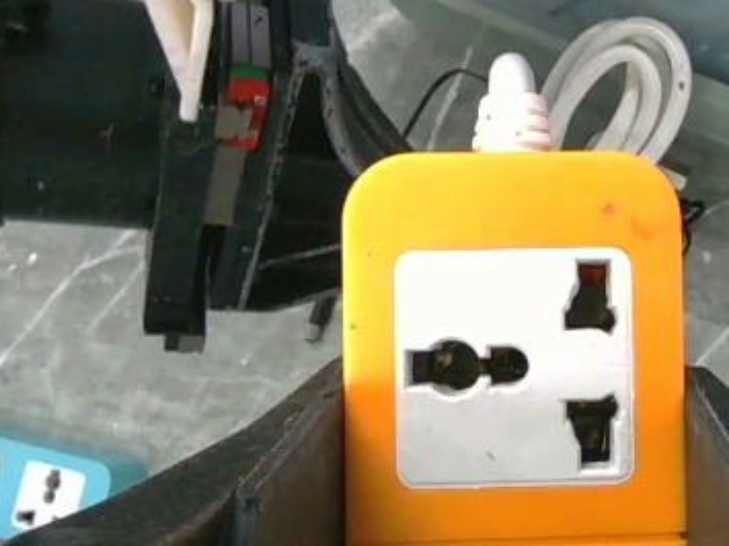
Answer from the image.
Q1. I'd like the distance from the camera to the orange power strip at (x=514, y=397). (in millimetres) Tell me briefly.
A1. It's 124 mm away.

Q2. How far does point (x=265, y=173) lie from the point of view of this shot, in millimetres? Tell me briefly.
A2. Maybe 217 mm.

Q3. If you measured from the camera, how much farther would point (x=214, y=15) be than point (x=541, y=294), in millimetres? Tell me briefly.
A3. 65 mm farther.

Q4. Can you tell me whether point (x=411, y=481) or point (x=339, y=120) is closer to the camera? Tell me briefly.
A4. It looks like point (x=411, y=481) is nearer.

